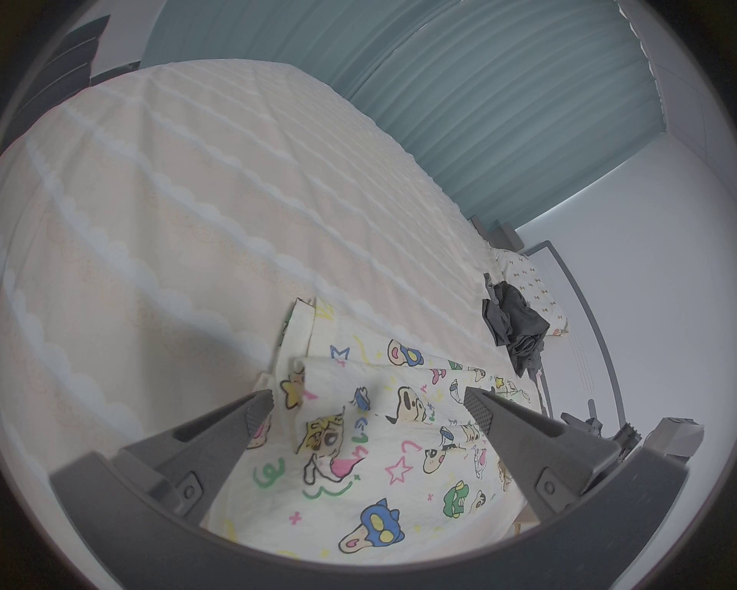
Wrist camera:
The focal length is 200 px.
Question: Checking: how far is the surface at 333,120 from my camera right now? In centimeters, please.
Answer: 43.3

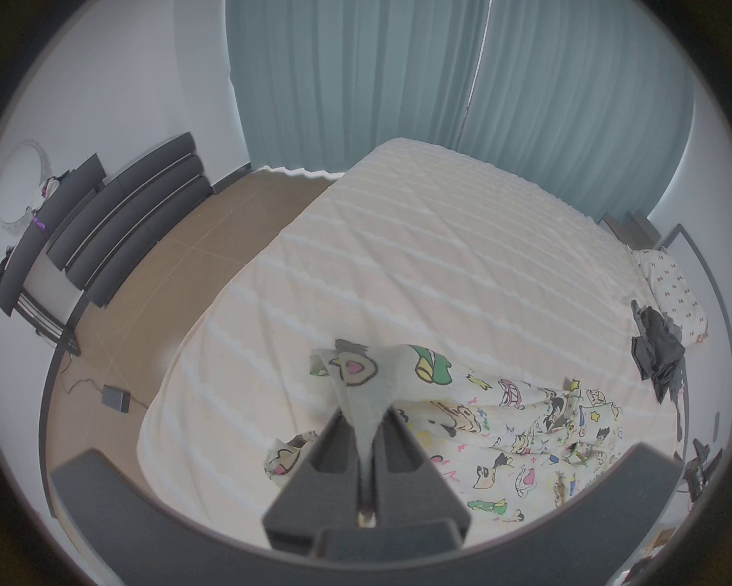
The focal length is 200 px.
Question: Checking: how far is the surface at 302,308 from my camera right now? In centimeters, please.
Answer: 29.0

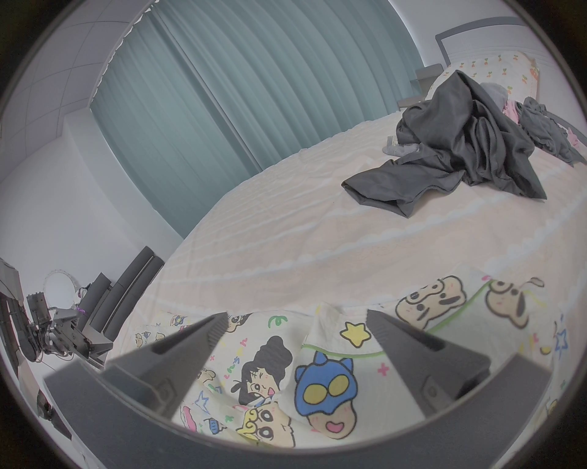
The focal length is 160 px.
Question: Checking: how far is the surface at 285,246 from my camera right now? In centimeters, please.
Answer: 25.8

